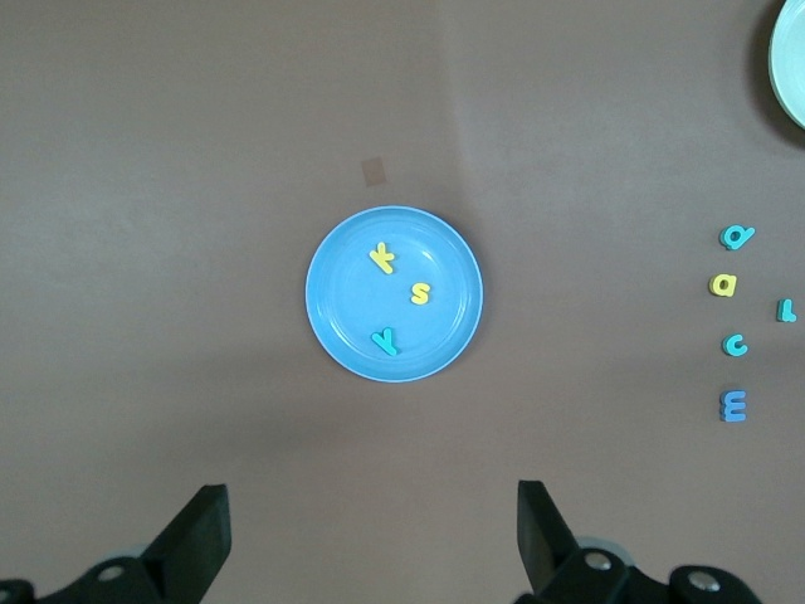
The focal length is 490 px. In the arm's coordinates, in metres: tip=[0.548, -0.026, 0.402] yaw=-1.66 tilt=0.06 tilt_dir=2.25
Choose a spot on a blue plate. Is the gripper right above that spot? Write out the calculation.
Blue plate: pixel (395, 320)
Going straight down, the gripper lands at: (412, 316)
Offset right in the image ≈ -0.019 m
Offset up in the image ≈ -0.003 m
Image right, in the arm's axes = (cos(yaw), sin(yaw)) = (cos(-1.66), sin(-1.66)) = (-0.089, -0.996)
Image up, in the arm's axes = (-sin(yaw), cos(yaw)) = (0.996, -0.089)
Move = offset right × image right + offset up × image up = -0.019 × (-0.089, -0.996) + (-0.003) × (0.996, -0.089) = (-0.001, 0.019) m
Goal = tip + move = (0.548, -0.026) + (-0.001, 0.019) = (0.547, -0.007) m
Length of the move = √((-0.001)² + 0.019²) = 0.019 m
Lined up (within 0.02 m)? 0.019 < 0.02, so yes
